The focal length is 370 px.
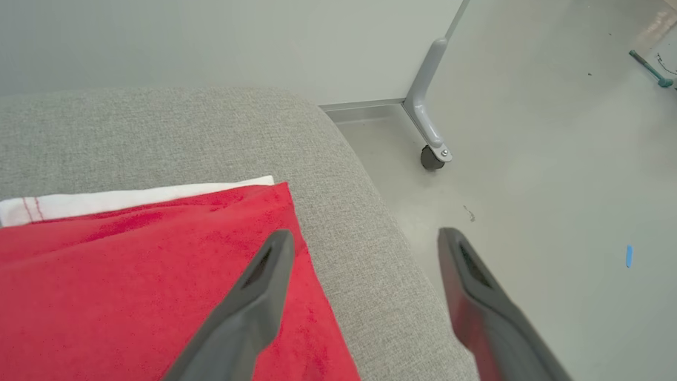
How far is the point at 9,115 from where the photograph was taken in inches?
10.60

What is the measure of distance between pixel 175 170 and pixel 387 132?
0.76m

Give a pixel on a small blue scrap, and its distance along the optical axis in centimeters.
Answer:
(629, 255), 91.0 centimeters

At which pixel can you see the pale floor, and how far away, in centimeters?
(580, 166), 105.1 centimeters

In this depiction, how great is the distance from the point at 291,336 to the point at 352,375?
0.142 ft

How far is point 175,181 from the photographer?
0.26 meters

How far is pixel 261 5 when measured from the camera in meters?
0.58

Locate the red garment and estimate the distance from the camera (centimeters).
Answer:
(24, 330), 14.0 centimeters

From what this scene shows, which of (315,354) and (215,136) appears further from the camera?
(215,136)

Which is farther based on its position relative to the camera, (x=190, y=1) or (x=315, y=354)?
(x=190, y=1)

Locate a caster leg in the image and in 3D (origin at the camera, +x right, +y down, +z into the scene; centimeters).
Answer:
[429, 141], at (22.1, -11.8, 88.5)

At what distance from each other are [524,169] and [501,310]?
42.17 inches

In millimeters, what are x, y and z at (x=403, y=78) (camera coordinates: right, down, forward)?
(149, -257, 841)

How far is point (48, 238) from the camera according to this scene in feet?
0.55

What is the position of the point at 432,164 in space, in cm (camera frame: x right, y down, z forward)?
(23.2, -6.5, 89.7)

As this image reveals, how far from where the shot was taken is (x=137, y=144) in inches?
11.02

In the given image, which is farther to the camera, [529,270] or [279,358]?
[529,270]

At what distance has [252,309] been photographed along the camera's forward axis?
8.0 centimetres

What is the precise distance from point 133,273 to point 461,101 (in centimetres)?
107.3

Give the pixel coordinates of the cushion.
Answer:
(98, 129)

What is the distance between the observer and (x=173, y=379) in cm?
6.2

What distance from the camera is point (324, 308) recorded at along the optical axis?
217 millimetres

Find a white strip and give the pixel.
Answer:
(121, 199)
